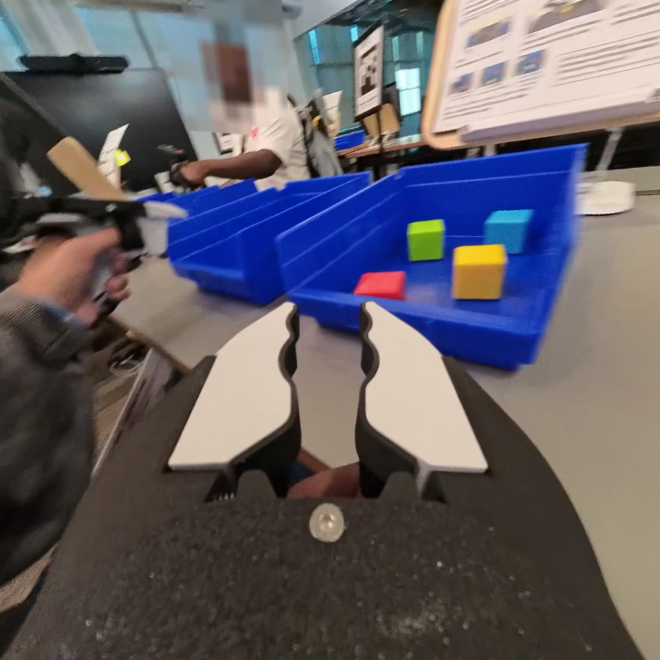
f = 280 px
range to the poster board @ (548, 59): 0.350 metres
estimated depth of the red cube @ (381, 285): 0.262 metres
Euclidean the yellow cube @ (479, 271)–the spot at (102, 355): 2.320 metres
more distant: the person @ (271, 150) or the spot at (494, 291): the person @ (271, 150)
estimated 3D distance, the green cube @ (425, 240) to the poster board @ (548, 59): 0.273 metres
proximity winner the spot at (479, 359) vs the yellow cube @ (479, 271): the spot at (479, 359)
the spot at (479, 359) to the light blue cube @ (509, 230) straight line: 0.206 metres
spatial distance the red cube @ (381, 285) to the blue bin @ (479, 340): 0.104 metres
